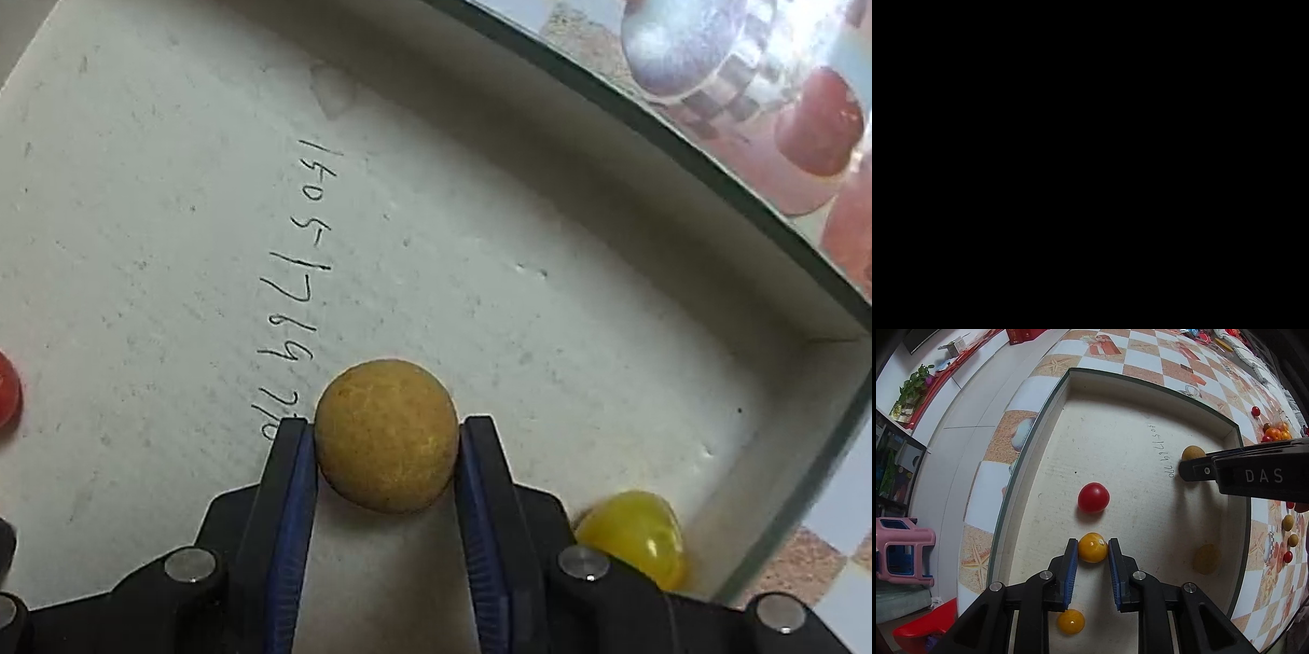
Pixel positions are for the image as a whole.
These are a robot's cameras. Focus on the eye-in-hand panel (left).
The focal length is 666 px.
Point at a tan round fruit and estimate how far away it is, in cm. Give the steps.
Location: (386, 434)
Endpoints: (386, 358), (386, 514)
Span in the image = 514 - 358 = 156 px
True span ~ 2.8 cm
Depth = focal length * true span / span in the image = 666 * 2.8 / 156 = 12.0 cm
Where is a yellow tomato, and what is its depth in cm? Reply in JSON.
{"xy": [634, 537], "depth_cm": 10.7}
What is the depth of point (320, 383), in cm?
13.5
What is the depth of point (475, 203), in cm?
13.2
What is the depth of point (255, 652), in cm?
6.8
